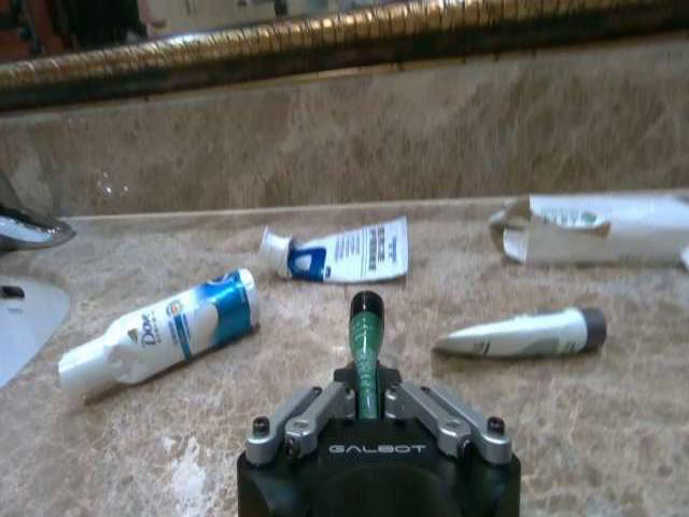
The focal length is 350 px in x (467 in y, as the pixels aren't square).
> How much distance lies between the green stick at (365, 351) and the dove bottle at (163, 337), point to point? In inches, please.
6.2 inches
> How far is the flat white packet at (598, 227) from me, looking through this camera? In inches, please.
12.1 inches
> is pixel (469, 69) closer than 7.9 inches to the camera
no
> The flat white packet at (598, 227) and the dark cap at (594, 329): distance? In inches, please.
4.2 inches
> Between the dove bottle at (163, 337) and the green stick at (365, 351), which is further from where the shot was taken?
the dove bottle
> Distance between pixel (194, 130) and pixel (620, 306) please
In inches, please.
19.9 inches
> Can you estimate how far pixel (156, 232) is from pixel (469, 69)? In inches, please.
17.4 inches
